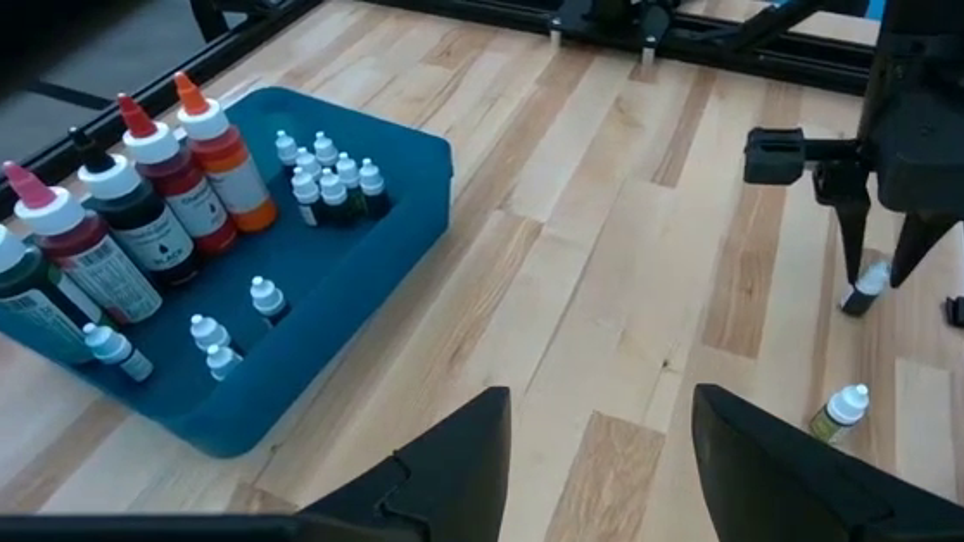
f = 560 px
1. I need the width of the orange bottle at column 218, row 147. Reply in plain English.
The physical width of the orange bottle at column 218, row 147 comes out to 0.032 m.
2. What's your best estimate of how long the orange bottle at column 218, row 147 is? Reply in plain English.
The longest measurement of the orange bottle at column 218, row 147 is around 0.119 m.
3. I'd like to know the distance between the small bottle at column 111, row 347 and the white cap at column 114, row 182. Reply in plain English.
Measured point to point, the small bottle at column 111, row 347 and the white cap at column 114, row 182 are 0.099 m apart.
